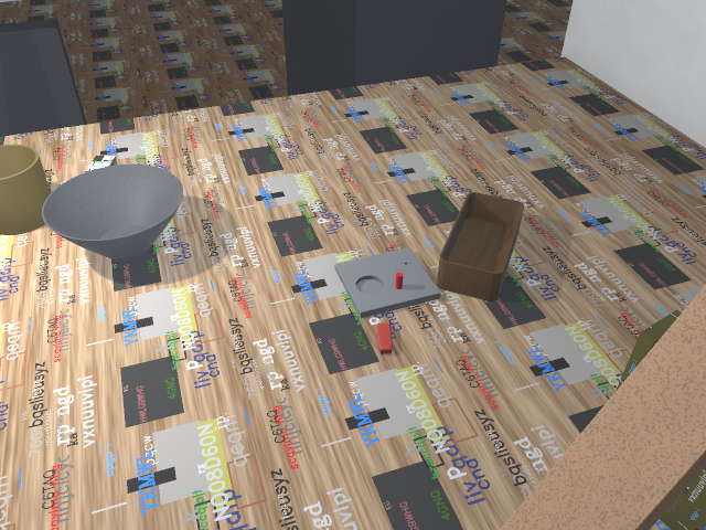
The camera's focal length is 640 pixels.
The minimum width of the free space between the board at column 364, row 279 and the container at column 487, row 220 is 0.006m.
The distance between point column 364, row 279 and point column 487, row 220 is 0.188m.
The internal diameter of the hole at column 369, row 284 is 0.030m.
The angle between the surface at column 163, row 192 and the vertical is 35°.
